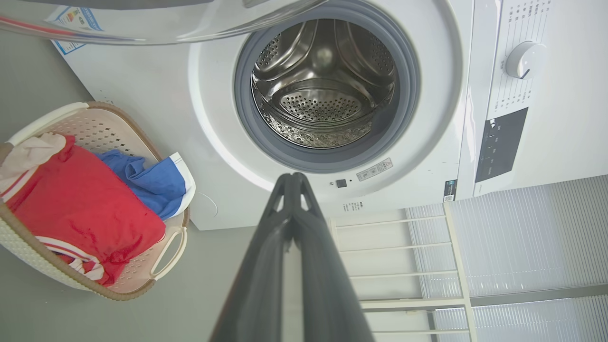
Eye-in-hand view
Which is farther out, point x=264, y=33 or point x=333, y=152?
Farther: point x=333, y=152

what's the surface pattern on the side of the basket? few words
small punched holes

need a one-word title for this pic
Washday

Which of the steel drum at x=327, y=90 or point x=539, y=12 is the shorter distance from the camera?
Point x=539, y=12.

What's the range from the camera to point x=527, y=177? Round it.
Close to 0.52 m.

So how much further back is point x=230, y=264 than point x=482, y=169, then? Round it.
About 0.39 m.

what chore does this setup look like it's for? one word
Laundry

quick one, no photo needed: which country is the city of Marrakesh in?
Marrakesh is in Morocco.

